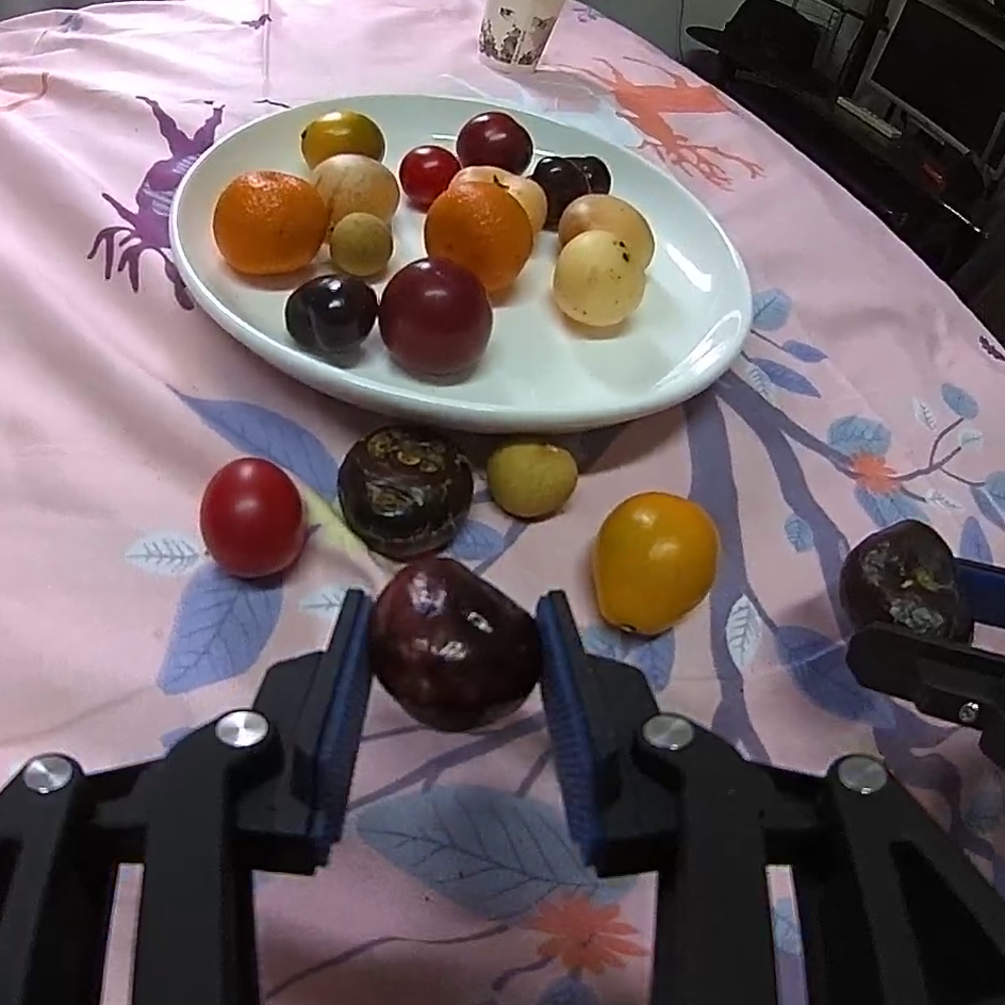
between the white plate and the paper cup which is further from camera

The paper cup

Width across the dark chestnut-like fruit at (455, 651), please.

1.2 in

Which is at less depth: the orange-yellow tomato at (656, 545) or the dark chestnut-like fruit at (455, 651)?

The dark chestnut-like fruit

